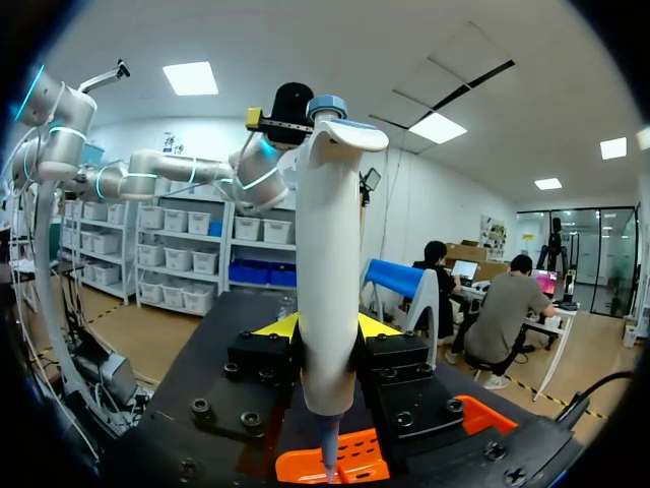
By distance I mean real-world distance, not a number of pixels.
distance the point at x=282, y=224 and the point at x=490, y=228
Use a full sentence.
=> The estimated distance from the point at x=490, y=228 to the point at x=282, y=224 is 4.32 meters.
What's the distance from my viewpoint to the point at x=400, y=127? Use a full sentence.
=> The camera sees the point at x=400, y=127 at a depth of 2.50 meters.
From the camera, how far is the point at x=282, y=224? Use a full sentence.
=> The z-distance from the camera to the point at x=282, y=224 is 2.17 meters.
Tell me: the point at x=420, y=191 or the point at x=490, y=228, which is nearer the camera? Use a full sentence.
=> In the comparison between the point at x=420, y=191 and the point at x=490, y=228, the closer to the camera is the point at x=420, y=191.
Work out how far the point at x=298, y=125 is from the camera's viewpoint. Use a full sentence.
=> From the lens, the point at x=298, y=125 is about 0.30 meters away.
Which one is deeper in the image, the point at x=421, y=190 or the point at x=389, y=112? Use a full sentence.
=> Comparing the point at x=421, y=190 and the point at x=389, y=112, the more distant object is the point at x=421, y=190.
